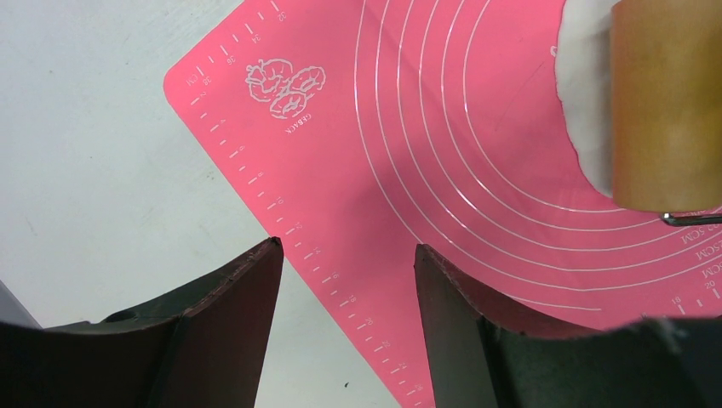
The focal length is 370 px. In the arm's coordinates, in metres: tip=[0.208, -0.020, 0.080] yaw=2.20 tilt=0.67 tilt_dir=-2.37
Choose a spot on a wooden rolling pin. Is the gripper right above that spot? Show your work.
Wooden rolling pin: pixel (665, 44)
Where the gripper would land: (366, 209)
Error right in the image ~ 0.126 m
Error up in the image ~ 0.084 m
Image right, in the arm's axes = (cos(yaw), sin(yaw)) = (cos(2.20), sin(2.20)) = (-0.589, 0.808)
Image up, in the arm's axes = (-sin(yaw), cos(yaw)) = (-0.808, -0.589)
Move = error right * image right + error up * image up = 0.126 * (-0.589, 0.808) + 0.084 * (-0.808, -0.589) = (-0.142, 0.052) m
Target = tip + move = (0.208, -0.020) + (-0.142, 0.052) = (0.066, 0.032) m
Length of the move = sqrt((-0.142)**2 + 0.052**2) = 0.151 m
Lined up (within 0.02 m)? 0.151 >= 0.02, so no
